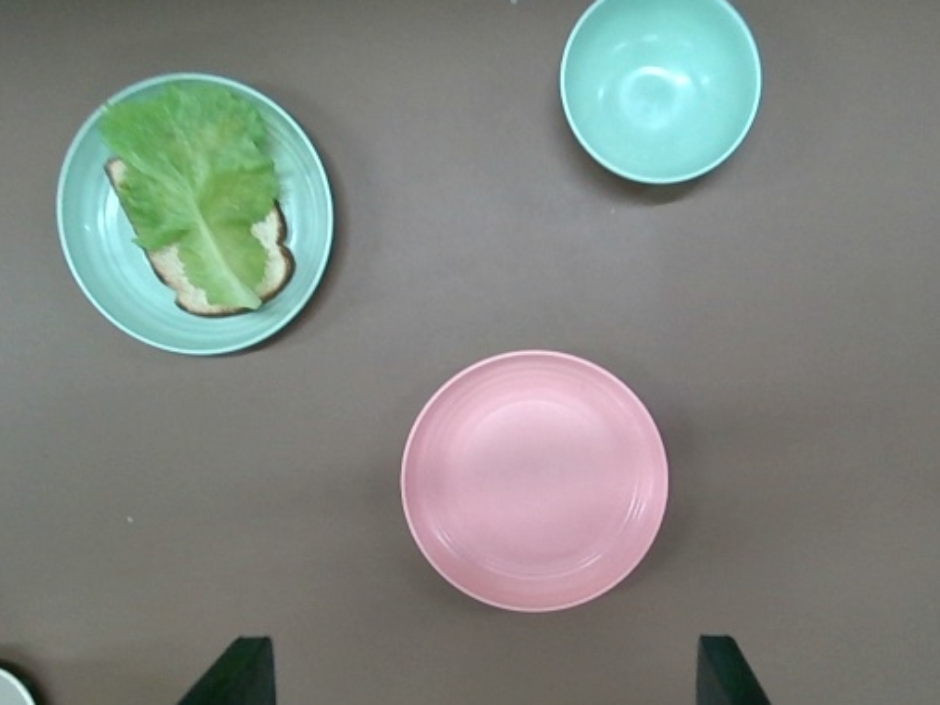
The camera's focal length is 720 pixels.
How much lateral travel brings the tool tip in line with the pink plate at pixel (535, 478)? (in centimeters) Count right as positive.

1.2

Compute the distance along the gripper's forward axis from the finger tips to the pink plate at pixel (535, 478). (in centimeters)

38.7

